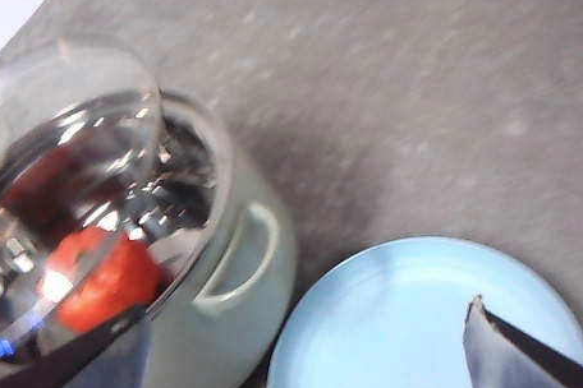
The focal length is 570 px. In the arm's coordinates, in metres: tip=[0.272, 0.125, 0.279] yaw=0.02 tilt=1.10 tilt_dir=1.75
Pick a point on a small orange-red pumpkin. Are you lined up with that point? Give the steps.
Small orange-red pumpkin: at (104, 276)
Spot straight below the gripper: below the image
Gap right in the image ≈ -0.191 m
Gap up in the image ≈ 0.149 m
Image right, in the arm's axes = (cos(yaw), sin(yaw)) = (cos(0.02), sin(0.02)) = (1.000, 0.020)
Image up, in the arm's axes = (-sin(yaw), cos(yaw)) = (-0.020, 1.000)
Move = gap right · image right + gap up · image up = -0.191 · (1.000, 0.020) + 0.149 · (-0.020, 1.000) = (-0.194, 0.145) m
New position = tip + move = (0.272, 0.125) + (-0.194, 0.145) = (0.078, 0.270) m
Length of the move = √((-0.194)² + 0.145²) = 0.242 m
Lined up (within 0.02 m)? 0.242 ≥ 0.02, so no
